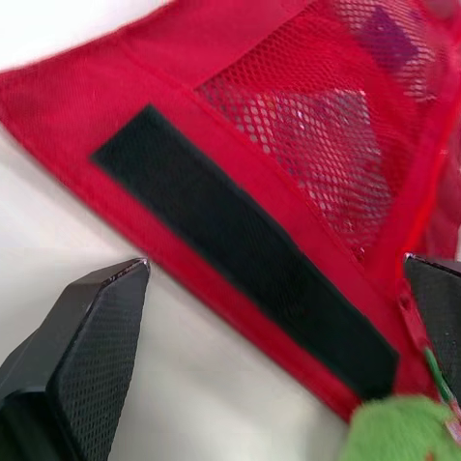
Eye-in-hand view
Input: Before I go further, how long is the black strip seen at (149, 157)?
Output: 0.116 m.
